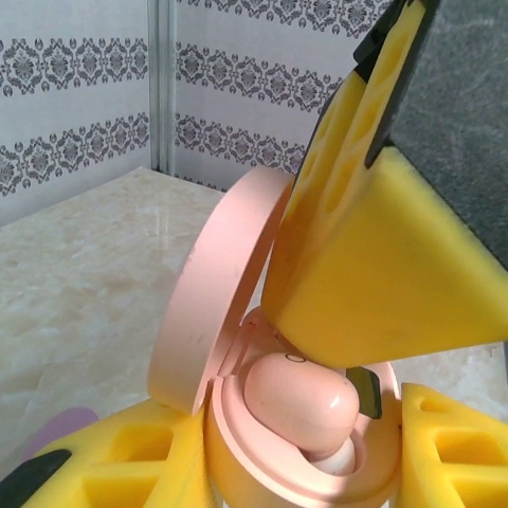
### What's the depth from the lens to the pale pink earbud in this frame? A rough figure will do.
71 millimeters

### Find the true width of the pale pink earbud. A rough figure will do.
14 millimeters

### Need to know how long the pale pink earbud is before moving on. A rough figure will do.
21 millimeters

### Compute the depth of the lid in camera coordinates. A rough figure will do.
65 millimeters

